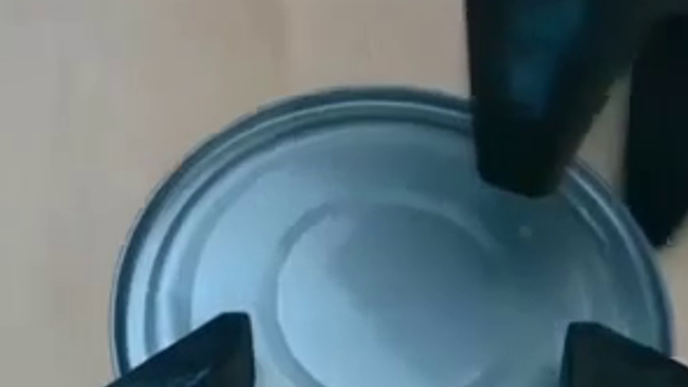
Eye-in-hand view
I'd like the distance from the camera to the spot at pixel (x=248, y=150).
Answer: 0.125 metres
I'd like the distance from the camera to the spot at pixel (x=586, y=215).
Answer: 0.122 metres
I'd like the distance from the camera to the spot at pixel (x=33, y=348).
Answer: 0.132 metres
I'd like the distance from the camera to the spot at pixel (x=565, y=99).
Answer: 0.109 metres
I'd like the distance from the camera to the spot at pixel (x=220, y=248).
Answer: 0.115 metres
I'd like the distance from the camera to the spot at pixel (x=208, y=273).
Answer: 0.113 metres
